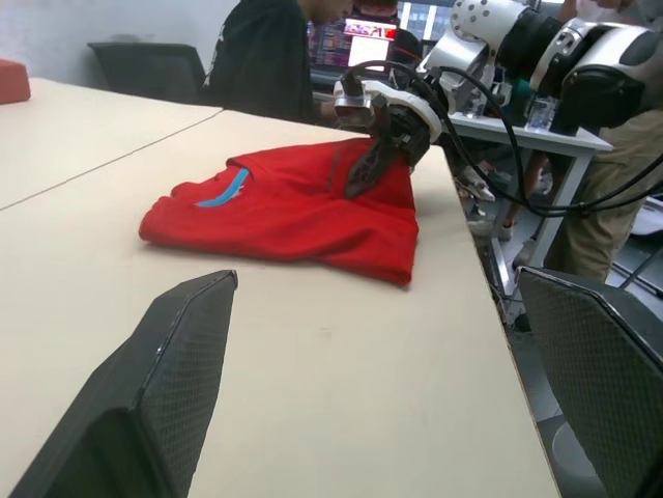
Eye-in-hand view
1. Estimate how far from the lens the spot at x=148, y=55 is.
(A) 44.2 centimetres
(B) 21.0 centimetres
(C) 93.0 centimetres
C
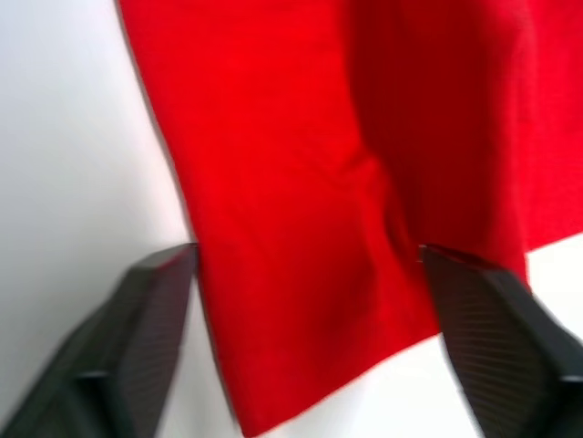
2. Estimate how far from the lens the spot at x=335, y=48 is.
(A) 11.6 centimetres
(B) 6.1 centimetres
A
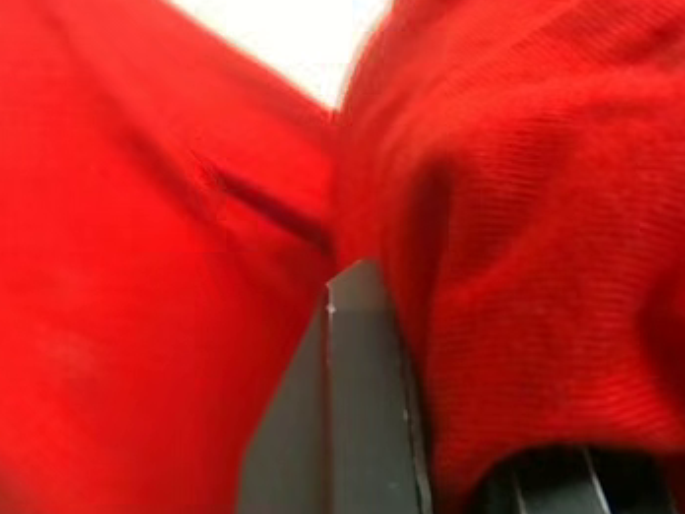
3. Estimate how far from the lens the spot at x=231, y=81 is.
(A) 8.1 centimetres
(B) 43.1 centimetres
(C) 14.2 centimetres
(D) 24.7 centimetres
D
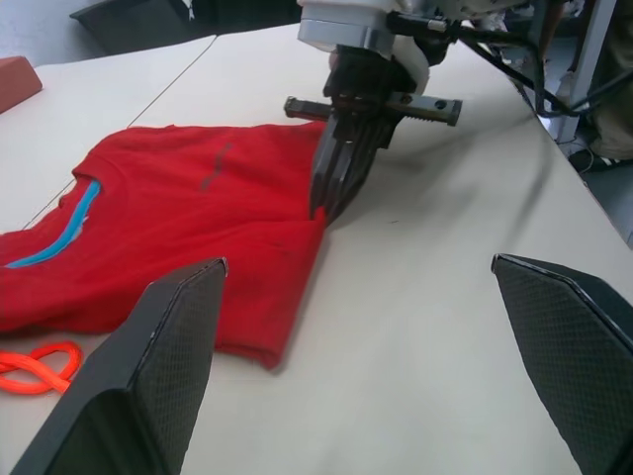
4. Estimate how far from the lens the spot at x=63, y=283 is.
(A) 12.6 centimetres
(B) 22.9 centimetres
B
